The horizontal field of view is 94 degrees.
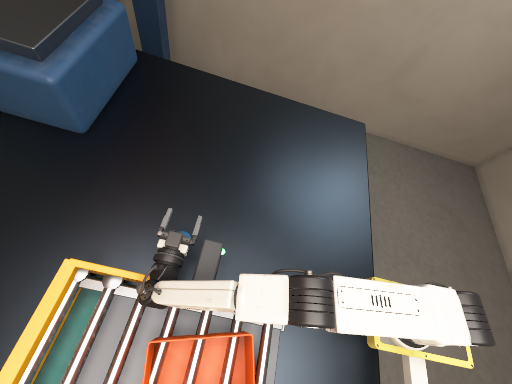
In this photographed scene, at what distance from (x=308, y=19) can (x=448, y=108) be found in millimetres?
1418

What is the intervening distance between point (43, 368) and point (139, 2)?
5.820 ft

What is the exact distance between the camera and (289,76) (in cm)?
203.8

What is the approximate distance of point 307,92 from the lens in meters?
2.14

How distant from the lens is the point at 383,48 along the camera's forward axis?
1.72 meters

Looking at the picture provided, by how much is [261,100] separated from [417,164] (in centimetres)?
205.9

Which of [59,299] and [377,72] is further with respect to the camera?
[377,72]

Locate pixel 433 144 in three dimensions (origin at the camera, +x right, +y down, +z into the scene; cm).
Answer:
(178.5, -47.8, 238.9)

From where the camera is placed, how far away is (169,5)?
172.9cm

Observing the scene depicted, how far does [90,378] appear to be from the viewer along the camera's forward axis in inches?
19.85

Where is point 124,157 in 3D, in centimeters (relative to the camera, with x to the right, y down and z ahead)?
(-43.7, -11.5, 78.9)

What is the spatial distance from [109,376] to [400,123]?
2.63 metres

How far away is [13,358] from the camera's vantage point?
0.46 meters

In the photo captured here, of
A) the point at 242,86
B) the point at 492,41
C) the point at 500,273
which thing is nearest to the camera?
the point at 242,86

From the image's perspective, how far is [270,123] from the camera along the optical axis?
39.52 inches

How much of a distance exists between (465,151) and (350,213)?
92.98 inches

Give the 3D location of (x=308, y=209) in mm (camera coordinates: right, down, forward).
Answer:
(189, 63, 856)

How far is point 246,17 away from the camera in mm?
1705

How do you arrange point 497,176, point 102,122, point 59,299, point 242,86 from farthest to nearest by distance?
point 497,176, point 242,86, point 102,122, point 59,299

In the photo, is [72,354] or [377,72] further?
[377,72]

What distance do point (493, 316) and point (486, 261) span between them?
0.44 meters

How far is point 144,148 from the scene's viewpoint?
32.29 inches
